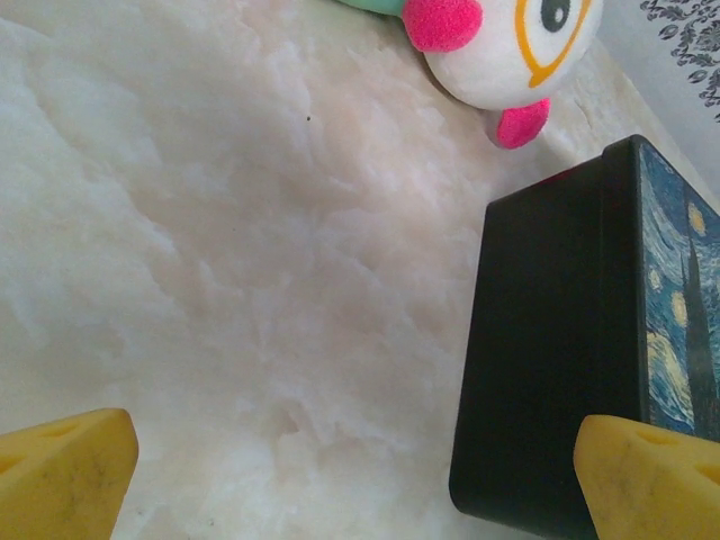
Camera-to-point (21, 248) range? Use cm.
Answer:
13.3 cm
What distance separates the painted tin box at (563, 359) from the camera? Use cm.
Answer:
18.2 cm
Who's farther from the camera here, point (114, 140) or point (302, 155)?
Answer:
point (302, 155)
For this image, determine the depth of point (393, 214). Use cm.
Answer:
22.2 cm
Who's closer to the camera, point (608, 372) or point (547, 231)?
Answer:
point (608, 372)
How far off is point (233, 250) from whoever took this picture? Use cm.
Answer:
17.1 cm
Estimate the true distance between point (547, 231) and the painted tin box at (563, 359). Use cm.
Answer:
6.8 cm
